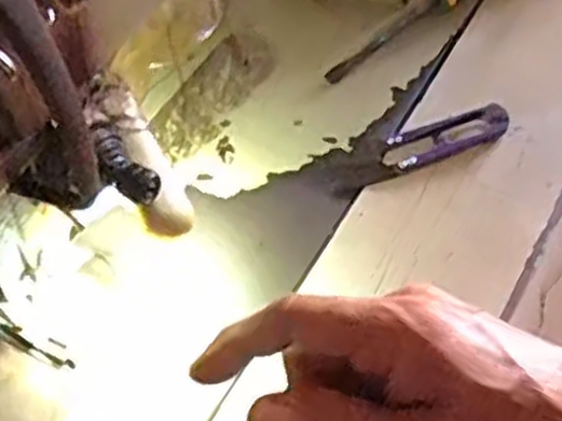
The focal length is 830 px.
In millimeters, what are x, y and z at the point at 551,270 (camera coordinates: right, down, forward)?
(134, 30, 400)

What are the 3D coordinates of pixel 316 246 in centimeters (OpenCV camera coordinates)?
(1.8, 1.8, 41.4)

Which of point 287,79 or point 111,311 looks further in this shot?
point 287,79

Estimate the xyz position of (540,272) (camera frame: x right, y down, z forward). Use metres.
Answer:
(0.129, 0.031, 0.399)

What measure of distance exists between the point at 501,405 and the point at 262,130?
0.24 metres

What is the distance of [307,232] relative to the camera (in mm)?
419

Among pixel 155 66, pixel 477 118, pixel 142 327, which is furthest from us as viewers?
pixel 155 66

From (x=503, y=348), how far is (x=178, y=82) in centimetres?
27.6

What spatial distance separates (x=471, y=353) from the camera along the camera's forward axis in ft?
0.85

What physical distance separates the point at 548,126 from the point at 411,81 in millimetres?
81

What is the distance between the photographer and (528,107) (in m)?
0.45

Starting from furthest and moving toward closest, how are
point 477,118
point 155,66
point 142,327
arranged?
point 155,66 → point 477,118 → point 142,327

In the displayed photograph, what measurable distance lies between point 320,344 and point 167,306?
0.14 meters

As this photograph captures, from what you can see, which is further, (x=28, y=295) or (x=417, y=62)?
(x=417, y=62)

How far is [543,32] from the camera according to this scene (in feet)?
1.56

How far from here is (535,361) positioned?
26.6 cm

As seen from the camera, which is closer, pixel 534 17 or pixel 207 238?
pixel 207 238

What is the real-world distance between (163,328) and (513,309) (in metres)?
0.17

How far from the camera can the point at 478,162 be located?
1.417 ft

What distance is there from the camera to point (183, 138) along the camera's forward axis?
17.92 inches

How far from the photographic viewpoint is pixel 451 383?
257mm

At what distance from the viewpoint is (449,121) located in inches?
17.38
